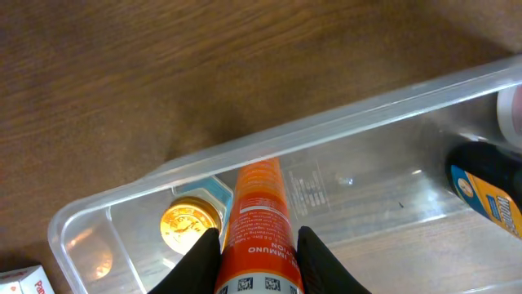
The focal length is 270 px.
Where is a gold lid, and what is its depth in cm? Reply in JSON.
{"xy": [191, 216], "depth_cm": 16.8}
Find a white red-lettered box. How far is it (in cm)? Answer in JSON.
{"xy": [24, 281], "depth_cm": 23.1}
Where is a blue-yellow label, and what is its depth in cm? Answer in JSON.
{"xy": [484, 197], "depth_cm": 16.7}
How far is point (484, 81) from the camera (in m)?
0.107
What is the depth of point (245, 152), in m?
0.120
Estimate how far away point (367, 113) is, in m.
0.114
